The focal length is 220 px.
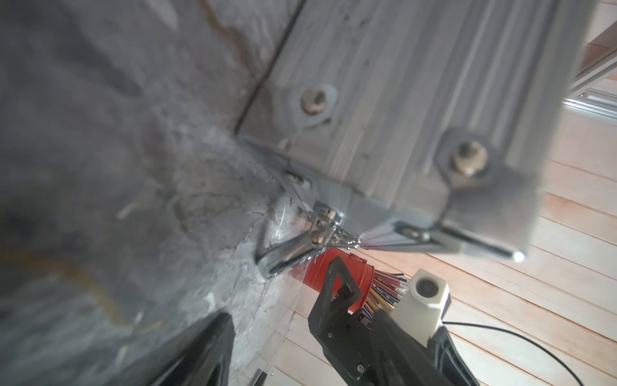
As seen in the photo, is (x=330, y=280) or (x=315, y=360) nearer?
(x=330, y=280)

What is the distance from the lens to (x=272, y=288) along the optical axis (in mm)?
168

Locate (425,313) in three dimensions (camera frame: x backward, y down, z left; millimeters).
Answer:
(-227, 115, -129)

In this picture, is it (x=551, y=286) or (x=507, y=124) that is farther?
(x=551, y=286)

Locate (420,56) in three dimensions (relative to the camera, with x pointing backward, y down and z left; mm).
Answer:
(-49, -30, -27)

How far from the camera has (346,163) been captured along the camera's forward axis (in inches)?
1.88

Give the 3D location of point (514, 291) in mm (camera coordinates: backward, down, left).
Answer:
(-502, 206, -495)

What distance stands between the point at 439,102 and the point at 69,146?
6.3cm

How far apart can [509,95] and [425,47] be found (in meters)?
0.020

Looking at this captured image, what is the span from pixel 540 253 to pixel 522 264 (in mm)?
46

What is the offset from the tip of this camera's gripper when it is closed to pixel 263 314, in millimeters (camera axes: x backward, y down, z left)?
(-83, 40, 32)

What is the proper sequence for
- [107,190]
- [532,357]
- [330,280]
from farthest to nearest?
[532,357], [330,280], [107,190]

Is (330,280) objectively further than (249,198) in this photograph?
Yes

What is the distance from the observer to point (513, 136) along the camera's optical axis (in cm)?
4.4

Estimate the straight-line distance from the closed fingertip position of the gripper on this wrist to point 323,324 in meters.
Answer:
0.147

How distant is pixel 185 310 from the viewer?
6.4cm

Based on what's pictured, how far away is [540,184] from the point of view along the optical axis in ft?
0.136

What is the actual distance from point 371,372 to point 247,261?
18.4 cm

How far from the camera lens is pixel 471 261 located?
0.524 m

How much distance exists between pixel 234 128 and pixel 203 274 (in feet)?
0.139

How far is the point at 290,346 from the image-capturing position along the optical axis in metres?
0.559

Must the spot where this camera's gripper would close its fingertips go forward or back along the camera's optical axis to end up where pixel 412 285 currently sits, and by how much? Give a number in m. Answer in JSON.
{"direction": "forward", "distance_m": 0.152}

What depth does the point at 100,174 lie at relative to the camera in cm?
3.0

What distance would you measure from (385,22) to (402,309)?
26.1 centimetres

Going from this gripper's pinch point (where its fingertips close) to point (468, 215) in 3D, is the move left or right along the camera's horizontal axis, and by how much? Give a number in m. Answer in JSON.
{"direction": "right", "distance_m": 0.033}

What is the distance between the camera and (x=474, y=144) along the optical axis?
0.044m

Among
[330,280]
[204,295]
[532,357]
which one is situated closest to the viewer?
[204,295]
